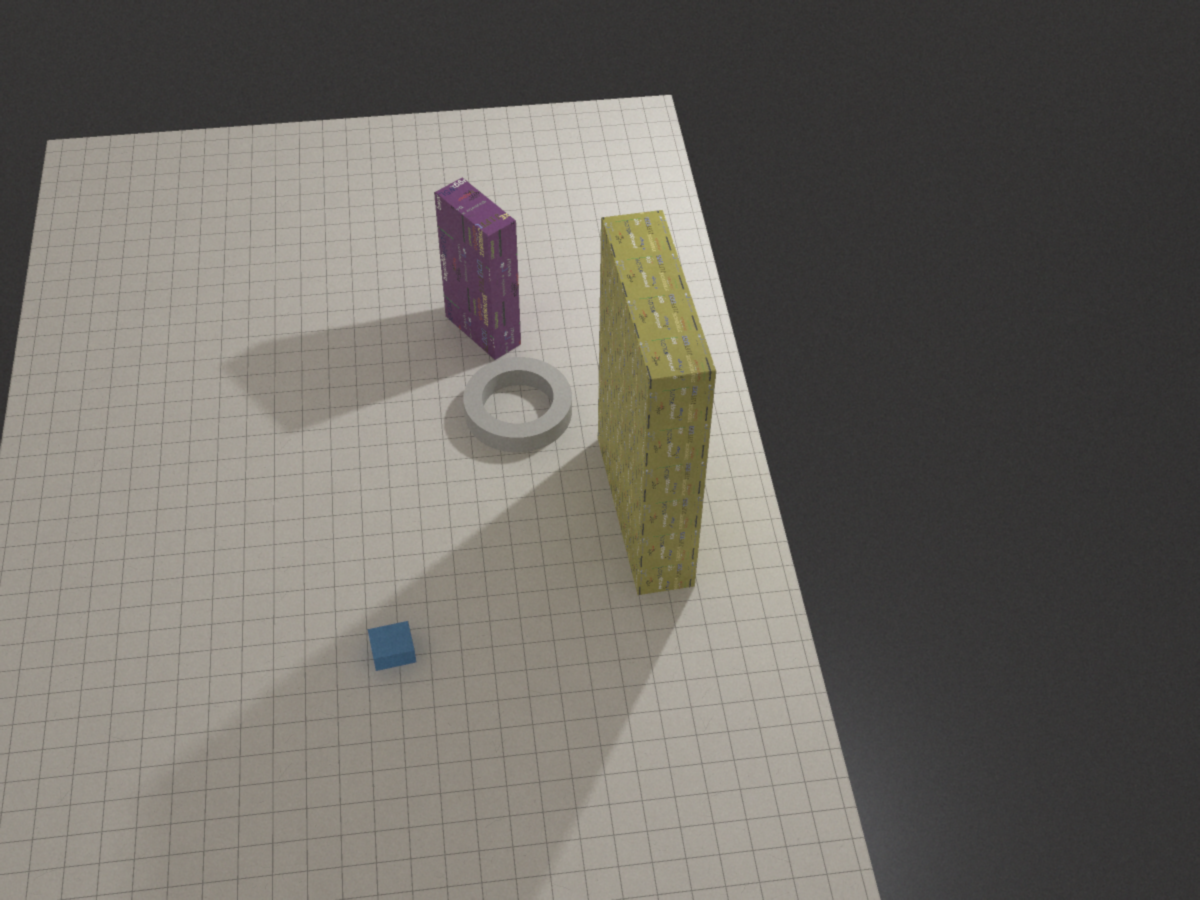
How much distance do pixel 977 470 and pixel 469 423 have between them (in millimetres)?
1086

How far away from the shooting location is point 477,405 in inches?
64.10

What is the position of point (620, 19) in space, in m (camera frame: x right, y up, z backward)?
(0.042, 0.888, -3.194)

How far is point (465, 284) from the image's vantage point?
1661 millimetres

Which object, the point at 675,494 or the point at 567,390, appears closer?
the point at 675,494

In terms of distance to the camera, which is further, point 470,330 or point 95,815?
point 470,330

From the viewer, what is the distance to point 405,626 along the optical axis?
145.2 centimetres

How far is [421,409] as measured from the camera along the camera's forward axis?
165.6 cm

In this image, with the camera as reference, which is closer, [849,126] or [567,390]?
[567,390]

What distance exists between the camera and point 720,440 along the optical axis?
1632 millimetres

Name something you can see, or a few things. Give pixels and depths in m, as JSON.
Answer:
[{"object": "block", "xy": [392, 645], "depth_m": 1.439}]

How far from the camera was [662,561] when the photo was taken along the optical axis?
4.815 ft

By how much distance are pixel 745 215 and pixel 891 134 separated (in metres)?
0.376

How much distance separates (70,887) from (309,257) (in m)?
0.783

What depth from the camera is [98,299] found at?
175.7 centimetres

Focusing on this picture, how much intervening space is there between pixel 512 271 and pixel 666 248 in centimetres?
29.9

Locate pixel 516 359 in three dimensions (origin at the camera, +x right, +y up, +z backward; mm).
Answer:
(-90, 98, -1671)

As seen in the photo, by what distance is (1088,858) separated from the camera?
201.2cm
